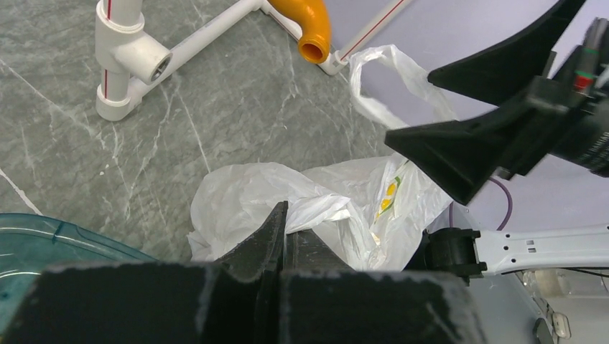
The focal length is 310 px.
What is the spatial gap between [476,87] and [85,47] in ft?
1.505

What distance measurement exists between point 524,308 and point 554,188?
34.5 centimetres

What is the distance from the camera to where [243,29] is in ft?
1.821

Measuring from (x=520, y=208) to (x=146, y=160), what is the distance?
2.483 feet

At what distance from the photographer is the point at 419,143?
229 mm

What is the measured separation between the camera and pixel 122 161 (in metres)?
0.374

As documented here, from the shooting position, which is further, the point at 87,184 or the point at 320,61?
the point at 87,184

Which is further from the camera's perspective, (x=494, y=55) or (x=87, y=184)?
(x=87, y=184)

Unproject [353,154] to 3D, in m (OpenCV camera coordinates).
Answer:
(0.097, -0.038, 0.605)

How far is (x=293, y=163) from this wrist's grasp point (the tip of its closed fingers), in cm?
36.9

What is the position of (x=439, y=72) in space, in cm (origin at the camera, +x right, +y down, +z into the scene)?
(12.5, -9.3, 28.4)

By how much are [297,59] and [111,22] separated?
0.407m

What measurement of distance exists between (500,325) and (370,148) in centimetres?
50.0

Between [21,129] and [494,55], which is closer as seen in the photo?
[494,55]

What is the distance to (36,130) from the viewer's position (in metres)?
0.336

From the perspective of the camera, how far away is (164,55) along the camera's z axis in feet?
0.889

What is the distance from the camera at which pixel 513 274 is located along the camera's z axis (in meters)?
0.792

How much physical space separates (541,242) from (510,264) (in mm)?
49

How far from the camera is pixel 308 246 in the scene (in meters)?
0.092

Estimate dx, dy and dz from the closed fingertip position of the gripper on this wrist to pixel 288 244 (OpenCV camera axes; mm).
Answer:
(1, 4, -53)

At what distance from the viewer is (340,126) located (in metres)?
0.612

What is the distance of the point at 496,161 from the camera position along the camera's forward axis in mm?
191

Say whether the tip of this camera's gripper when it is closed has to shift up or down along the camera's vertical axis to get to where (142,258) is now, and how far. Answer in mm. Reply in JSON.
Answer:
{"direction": "down", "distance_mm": 61}

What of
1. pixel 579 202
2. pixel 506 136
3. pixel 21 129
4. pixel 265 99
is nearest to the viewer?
pixel 506 136

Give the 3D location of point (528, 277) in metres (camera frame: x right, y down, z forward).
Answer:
(0.605, 0.279, 0.823)

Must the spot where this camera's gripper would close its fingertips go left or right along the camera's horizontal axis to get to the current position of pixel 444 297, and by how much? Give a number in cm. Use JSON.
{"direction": "right", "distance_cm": 2.1}

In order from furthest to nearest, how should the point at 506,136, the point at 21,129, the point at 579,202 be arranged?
the point at 579,202
the point at 21,129
the point at 506,136
